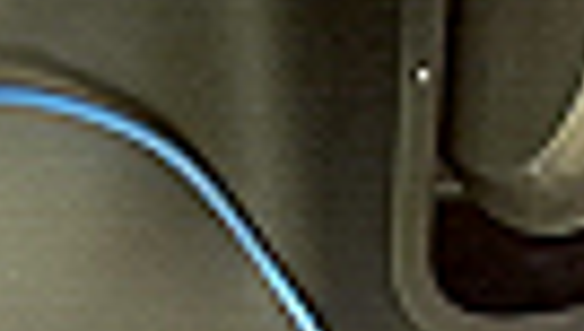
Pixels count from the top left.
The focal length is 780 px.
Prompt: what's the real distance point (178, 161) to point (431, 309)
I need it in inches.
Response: Roughly 2.9 inches

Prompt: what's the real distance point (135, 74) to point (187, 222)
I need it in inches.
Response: Roughly 1.5 inches

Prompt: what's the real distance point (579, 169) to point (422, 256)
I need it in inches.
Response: Roughly 2.2 inches

